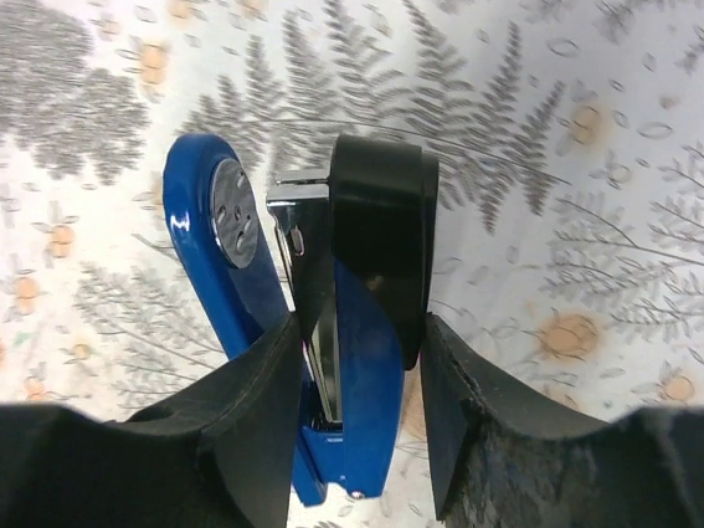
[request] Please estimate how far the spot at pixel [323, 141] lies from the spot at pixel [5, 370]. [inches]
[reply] roughly 8.2 inches
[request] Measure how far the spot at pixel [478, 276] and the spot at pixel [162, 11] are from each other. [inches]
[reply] Roughly 6.9 inches.
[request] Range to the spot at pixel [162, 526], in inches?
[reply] Maybe 2.0 inches.
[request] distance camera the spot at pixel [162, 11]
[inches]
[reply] Looks like 8.3 inches.
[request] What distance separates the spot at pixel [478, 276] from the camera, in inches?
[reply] It's 7.6 inches away.
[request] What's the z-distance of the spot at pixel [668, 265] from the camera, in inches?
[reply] 7.0 inches.
